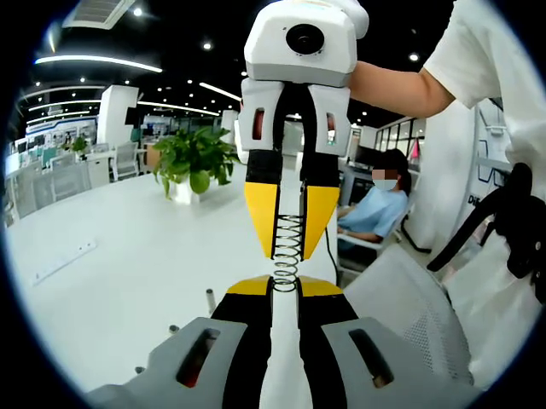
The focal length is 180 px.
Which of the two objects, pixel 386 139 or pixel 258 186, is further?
pixel 386 139

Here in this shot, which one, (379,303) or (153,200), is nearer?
(379,303)

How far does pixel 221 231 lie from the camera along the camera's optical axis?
50.1 centimetres

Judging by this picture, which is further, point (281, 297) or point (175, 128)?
point (175, 128)

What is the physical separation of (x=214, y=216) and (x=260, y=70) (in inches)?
21.49

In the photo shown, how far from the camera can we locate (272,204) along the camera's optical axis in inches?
4.21

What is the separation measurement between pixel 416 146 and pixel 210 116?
6.123 metres

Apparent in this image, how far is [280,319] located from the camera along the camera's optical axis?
0.255 meters

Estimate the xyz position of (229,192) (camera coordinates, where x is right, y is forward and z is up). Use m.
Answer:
(-0.241, 0.838, 0.035)

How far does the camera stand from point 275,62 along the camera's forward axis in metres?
0.090

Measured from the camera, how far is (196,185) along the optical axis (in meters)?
0.573

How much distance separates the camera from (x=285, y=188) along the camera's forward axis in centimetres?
106.3

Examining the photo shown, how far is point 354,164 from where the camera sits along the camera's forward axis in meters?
3.325

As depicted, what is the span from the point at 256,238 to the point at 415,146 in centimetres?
291.6

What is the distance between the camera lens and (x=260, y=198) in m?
0.107

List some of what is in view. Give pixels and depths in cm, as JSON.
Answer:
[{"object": "coils", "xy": [287, 243], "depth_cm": 11.1}]

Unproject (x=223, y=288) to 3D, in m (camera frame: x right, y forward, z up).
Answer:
(-0.109, 0.302, -0.168)

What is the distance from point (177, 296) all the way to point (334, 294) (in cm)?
29.9
